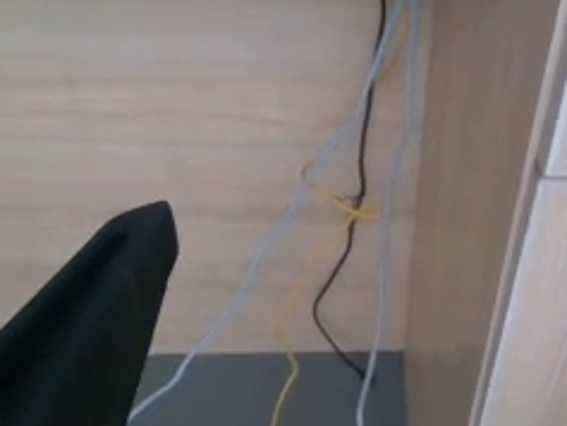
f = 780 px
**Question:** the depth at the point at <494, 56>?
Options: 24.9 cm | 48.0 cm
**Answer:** 48.0 cm

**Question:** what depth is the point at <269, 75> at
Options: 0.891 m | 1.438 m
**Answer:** 0.891 m

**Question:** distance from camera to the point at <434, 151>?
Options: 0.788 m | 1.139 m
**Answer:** 0.788 m

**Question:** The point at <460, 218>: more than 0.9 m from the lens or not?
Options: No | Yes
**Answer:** No

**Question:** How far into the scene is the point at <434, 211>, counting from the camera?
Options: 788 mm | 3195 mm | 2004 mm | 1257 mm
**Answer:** 788 mm

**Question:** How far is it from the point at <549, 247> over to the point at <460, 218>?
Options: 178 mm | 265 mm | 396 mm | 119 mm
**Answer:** 178 mm

